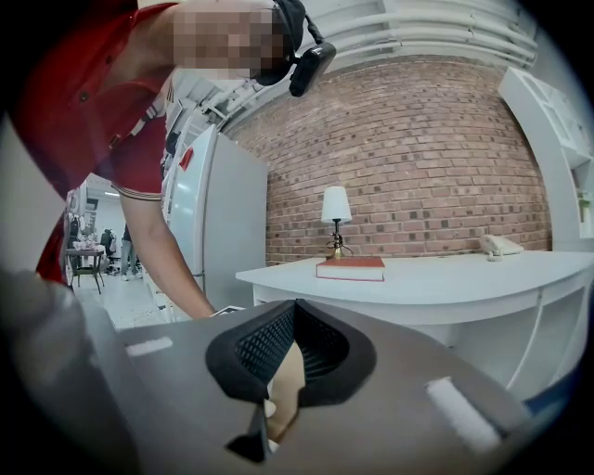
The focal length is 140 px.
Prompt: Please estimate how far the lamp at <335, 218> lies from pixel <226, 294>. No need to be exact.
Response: About 74 cm.

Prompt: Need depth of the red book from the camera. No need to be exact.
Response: I'd say 32 cm.

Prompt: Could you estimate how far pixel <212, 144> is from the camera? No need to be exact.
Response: That's 64 cm.

